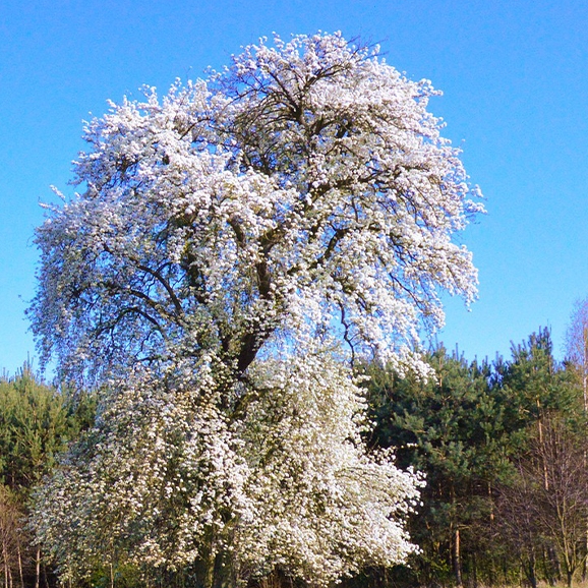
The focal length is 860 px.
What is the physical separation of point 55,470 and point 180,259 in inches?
246

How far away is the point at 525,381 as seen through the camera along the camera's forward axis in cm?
3601

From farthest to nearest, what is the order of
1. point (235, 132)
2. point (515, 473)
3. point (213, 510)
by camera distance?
point (515, 473), point (235, 132), point (213, 510)

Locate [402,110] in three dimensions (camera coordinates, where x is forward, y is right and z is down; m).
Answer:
(20.67, 2.56, -4.34)

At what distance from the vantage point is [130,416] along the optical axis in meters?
18.7

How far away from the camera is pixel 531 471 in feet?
111

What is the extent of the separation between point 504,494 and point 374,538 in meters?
14.1

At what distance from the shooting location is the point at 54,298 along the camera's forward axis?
19763mm

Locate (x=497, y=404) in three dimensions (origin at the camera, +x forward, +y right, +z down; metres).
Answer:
(36.38, 8.51, 4.61)

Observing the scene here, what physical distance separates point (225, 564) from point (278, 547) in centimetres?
164

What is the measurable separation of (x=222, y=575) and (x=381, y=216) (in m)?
9.36

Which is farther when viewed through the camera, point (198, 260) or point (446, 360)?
point (446, 360)

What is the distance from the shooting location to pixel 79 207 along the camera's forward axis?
19.5 metres

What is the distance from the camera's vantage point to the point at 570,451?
30860mm

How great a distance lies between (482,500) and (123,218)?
851 inches

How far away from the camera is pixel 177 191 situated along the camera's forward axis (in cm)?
1832

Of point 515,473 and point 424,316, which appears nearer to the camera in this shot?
point 424,316

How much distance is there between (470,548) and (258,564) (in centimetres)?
1710

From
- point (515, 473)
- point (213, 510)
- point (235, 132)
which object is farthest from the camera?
point (515, 473)

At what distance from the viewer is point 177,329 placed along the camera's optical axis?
19733 millimetres

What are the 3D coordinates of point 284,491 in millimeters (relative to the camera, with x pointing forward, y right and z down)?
(19886, -224, 4574)

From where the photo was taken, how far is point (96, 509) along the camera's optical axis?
1875 centimetres
